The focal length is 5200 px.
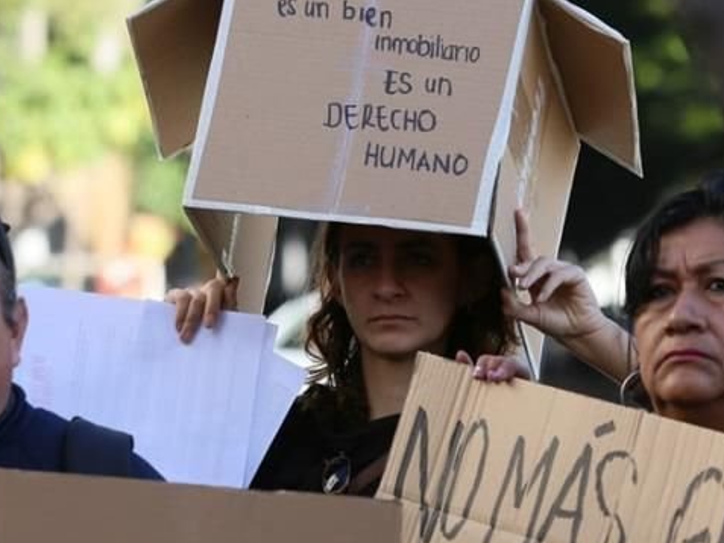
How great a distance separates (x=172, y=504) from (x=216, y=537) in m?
0.07

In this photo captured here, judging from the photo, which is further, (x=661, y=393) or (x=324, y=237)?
(x=324, y=237)

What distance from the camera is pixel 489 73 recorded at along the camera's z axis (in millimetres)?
7993

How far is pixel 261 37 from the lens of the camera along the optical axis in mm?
8085

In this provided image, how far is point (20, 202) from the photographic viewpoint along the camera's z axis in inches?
2155

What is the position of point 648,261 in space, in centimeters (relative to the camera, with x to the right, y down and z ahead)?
(42, -1, 768)

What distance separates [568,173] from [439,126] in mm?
1109

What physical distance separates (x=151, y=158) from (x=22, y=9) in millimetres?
8101

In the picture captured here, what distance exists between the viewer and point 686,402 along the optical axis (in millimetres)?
7414

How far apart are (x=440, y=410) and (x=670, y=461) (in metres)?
0.60

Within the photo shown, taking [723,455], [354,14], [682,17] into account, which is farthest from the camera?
[354,14]

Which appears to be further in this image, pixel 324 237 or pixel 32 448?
pixel 324 237

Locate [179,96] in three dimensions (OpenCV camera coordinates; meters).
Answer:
(-0.30, -0.29, 8.67)

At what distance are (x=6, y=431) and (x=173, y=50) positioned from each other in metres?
1.79

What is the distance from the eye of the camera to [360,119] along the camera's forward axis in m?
7.96

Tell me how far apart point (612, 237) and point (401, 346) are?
43.2 m

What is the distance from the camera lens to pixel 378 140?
26.0 feet

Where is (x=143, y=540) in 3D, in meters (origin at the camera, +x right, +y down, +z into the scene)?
(-0.27, 0.33, 6.37)

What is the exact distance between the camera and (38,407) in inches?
307

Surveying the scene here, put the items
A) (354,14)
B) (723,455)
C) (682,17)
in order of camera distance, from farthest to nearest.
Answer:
(354,14) → (723,455) → (682,17)

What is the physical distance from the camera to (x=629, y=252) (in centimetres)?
792

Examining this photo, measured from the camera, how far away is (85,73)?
48.2 metres

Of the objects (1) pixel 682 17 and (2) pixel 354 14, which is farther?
(2) pixel 354 14
